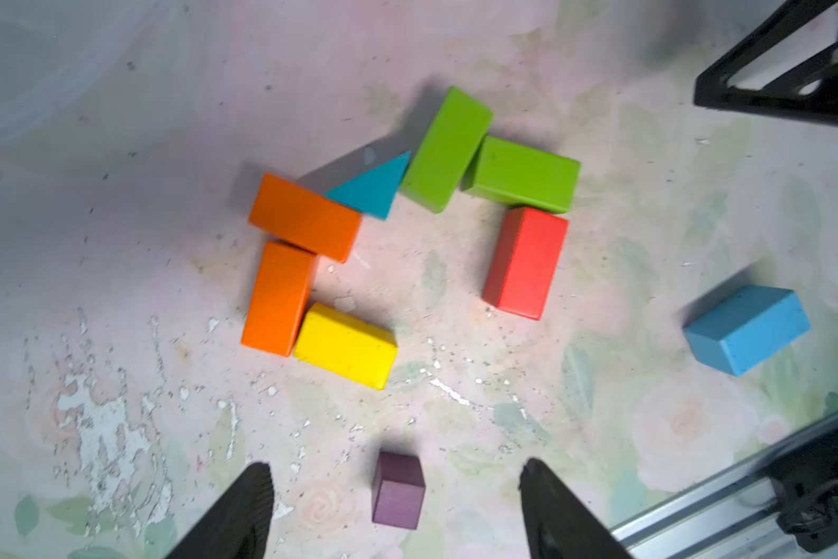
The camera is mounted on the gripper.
Prompt: What's the grasp width for the purple cube at pixel column 396, row 490?
A. 32mm B. 12mm C. 54mm D. 19mm
Response: A. 32mm

Prompt: Could you tell me how long the yellow brick at pixel column 344, row 346 is in the real world?
A. 126mm B. 58mm
Response: B. 58mm

Prompt: How far is the red brick at pixel column 524, row 263 from me, looking through this camera?
A. 210mm B. 313mm
Response: A. 210mm

Prompt: Range to the teal triangle at pixel column 371, row 189?
A. 23mm B. 201mm C. 97mm D. 47mm
Response: B. 201mm

